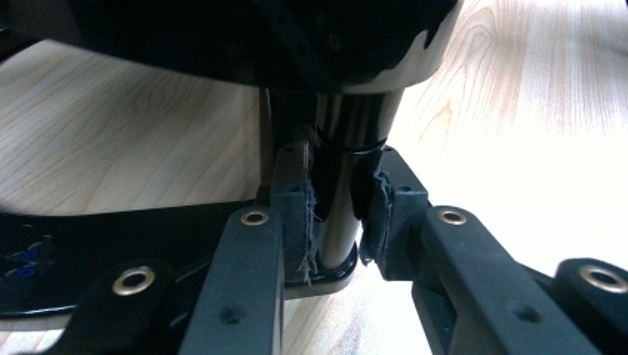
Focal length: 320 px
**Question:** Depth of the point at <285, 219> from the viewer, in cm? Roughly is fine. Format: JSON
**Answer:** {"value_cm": 8}

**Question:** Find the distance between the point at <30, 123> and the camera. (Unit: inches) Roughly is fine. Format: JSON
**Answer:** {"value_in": 7}

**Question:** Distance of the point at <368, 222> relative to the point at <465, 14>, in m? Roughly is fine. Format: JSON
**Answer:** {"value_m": 0.26}

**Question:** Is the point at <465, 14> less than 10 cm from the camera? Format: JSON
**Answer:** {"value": false}

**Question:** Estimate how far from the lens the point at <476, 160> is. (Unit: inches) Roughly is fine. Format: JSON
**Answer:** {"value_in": 7}

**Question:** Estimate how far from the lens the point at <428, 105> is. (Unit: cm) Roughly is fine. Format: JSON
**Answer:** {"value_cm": 20}

